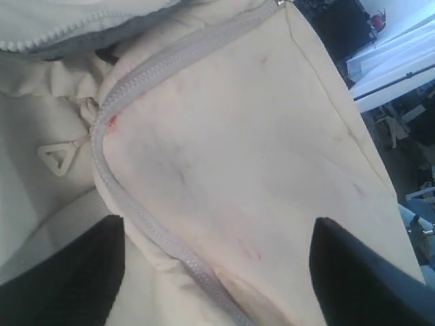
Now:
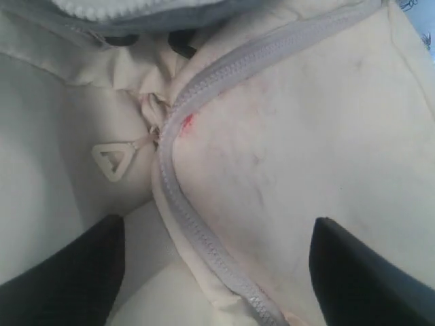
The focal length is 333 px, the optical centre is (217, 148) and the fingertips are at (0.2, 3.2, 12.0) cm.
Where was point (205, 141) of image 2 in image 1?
[130, 136]
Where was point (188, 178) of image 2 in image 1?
[119, 168]
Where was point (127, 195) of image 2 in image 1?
[73, 185]
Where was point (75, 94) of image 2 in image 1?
[18, 104]
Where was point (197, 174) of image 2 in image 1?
[126, 164]
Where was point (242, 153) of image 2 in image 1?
[164, 143]
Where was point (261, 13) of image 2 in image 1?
[171, 24]
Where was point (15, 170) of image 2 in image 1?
out of view
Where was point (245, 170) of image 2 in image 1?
[168, 156]
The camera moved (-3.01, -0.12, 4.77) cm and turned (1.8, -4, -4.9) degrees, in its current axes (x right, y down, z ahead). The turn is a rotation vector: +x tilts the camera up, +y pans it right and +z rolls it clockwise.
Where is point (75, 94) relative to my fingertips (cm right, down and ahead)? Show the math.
In image 1: (18, 104)
Lens distortion: too large to triangulate
Estimated depth ≈ 17.9 cm
Right of the camera = (x − centre x) × depth ÷ focal length = (75 − 217) × 17.9 ÷ 333 = -7.6 cm
Down from the camera = (y − centre y) × depth ÷ focal length = (94 − 148) × 17.9 ÷ 333 = -2.9 cm
From the fingertips = (right, down, depth) − fingertips = (-7.6, -2.9, 17.9) − (0.2, 3.2, 12.0) = (-7.8, -6.1, 5.9) cm
Between the fingers? no
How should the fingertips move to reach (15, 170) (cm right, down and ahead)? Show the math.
In image 1: out of view, so can't triangulate
Estimated depth ≈ 13.5 cm
Right of the camera ≈ -8.0 cm
Down from the camera ≈ 0.9 cm
From the fingertips = (right, down, depth) − fingertips = (-8.0, 0.9, 13.5) − (0.2, 3.2, 12.0) = (-8.2, -2.3, 1.5) cm
Between the fingers? no
